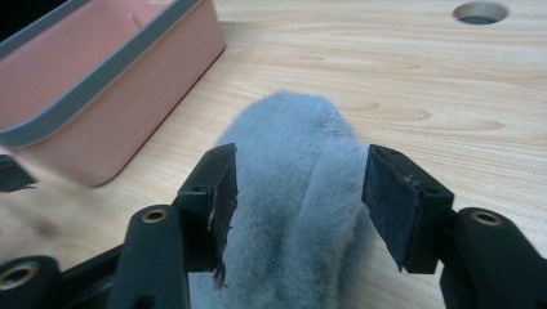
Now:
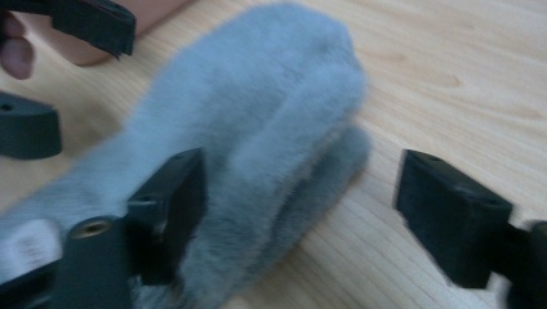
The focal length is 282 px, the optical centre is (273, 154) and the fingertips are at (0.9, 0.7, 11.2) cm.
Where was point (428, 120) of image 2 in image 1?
[418, 152]
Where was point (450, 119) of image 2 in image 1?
[434, 146]
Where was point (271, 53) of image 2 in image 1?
[283, 142]
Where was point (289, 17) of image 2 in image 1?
[285, 107]
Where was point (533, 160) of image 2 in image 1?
[512, 162]
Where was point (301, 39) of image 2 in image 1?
[301, 122]
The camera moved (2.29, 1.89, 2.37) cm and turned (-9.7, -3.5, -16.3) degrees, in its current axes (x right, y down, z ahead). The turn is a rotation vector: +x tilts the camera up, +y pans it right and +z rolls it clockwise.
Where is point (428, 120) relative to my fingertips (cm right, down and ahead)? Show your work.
Same point in image 1: (418, 152)
Lens distortion: small
Without the rotation = (418, 152) rotated by (9.7, 3.5, 16.3) degrees = (442, 149)
Parallax in y = 149 - 120 = 29 px
Pixels from centre = 149 - 154 = -5 px
Depth = (focal length * move down - pixels from centre * move ahead) / parallax = (282 * 1.89 - (-5) * 2.37) / 29 = (532.98 - (-11.85)) / 29 = 544.83 / 29 = 18.8 cm
Right of the camera: about 10.5 cm
Down from the camera: about -2.3 cm
From the fingertips = (right, down, depth) - fingertips = (10.5, -2.3, 18.8) - (0.9, 0.7, 11.2) = (9.6, -3.0, 7.6) cm
Between the fingers? no
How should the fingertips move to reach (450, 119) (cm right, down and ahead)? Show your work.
Same point in image 1: (434, 146)
Lens distortion: small
Without the rotation = (434, 146) rotated by (9.7, 3.5, 16.3) degrees = (461, 148)
Parallax in y = 148 - 119 = 29 px
Pixels from centre = 148 - 154 = -6 px
Depth = (focal length * move down - pixels from centre * move ahead) / parallax = (282 * 1.89 - (-6) * 2.37) / 29 = (532.98 - (-14.22)) / 29 = 547.2 / 29 = 18.9 cm
Right of the camera: about 12.1 cm
Down from the camera: about -2.4 cm
From the fingertips = (right, down, depth) - fingertips = (12.1, -2.4, 18.9) - (0.9, 0.7, 11.2) = (11.2, -3.1, 7.7) cm
Between the fingers? no
